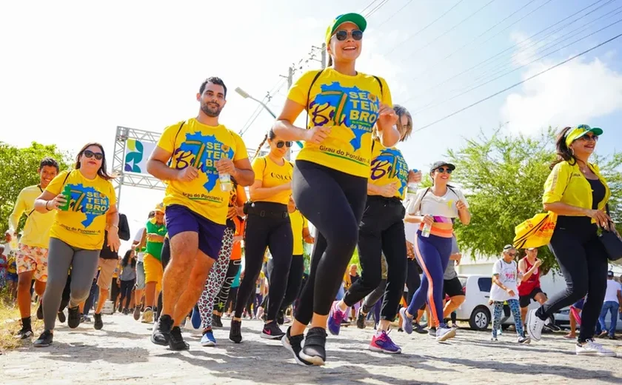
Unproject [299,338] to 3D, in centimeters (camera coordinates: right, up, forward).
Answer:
(-7, -93, 392)

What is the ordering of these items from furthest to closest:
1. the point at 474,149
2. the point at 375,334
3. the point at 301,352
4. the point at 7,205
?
the point at 7,205, the point at 474,149, the point at 375,334, the point at 301,352

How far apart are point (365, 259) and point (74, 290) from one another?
10.0 feet

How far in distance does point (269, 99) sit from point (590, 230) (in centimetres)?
2687

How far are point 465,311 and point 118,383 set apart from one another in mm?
13812

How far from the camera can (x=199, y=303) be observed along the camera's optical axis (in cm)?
628

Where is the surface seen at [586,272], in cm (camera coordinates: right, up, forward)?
(248, -72, 559)

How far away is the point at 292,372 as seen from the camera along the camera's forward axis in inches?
151

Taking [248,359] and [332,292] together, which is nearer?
[332,292]

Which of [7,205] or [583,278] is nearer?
[583,278]

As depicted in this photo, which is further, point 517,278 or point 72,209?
point 517,278

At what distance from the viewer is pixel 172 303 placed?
4824 mm

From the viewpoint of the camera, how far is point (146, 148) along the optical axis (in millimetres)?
34719

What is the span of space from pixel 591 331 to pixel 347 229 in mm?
3420

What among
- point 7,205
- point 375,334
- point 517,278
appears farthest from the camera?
point 7,205

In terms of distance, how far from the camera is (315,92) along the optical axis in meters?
4.01

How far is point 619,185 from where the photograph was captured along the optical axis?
89.9ft

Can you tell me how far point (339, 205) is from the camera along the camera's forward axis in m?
3.66

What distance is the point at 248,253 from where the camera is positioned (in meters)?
6.20

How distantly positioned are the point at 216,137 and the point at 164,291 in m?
1.34

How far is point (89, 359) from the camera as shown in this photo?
4699 mm

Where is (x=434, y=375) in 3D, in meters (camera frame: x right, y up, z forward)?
(0.77, -1.14, 3.85)

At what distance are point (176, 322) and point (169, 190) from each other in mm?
1070
